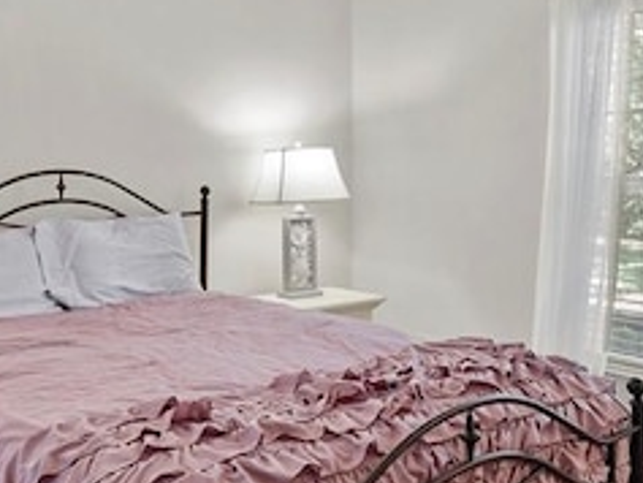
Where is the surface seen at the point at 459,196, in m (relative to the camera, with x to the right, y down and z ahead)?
(0.73, -0.25, 4.48)

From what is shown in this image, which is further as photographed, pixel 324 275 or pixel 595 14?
pixel 324 275

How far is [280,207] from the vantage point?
4776mm

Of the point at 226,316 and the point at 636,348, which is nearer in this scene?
the point at 226,316

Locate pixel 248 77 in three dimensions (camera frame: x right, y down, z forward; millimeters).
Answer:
(-422, -932, 4538)

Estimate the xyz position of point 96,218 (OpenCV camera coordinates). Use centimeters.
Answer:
(-110, -12, 391)

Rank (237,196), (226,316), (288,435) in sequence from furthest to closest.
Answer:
(237,196), (226,316), (288,435)

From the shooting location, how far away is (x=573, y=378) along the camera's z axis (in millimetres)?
2467

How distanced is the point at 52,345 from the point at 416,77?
278cm

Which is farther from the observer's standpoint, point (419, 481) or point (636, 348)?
point (636, 348)

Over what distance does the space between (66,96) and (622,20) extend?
2.56 metres

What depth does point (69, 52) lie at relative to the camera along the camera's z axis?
3.78 meters

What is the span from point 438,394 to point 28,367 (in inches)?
46.0

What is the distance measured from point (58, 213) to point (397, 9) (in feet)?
7.54

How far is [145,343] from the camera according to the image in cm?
275

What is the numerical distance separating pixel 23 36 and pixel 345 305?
81.0 inches

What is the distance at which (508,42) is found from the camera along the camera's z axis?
418cm

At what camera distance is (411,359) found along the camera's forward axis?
242 centimetres

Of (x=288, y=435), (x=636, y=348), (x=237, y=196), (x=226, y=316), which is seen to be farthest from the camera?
(x=237, y=196)

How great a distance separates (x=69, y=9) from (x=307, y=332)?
2.00 metres

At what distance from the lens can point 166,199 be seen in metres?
4.20

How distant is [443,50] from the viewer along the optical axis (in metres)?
4.51

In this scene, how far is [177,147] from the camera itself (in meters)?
4.24
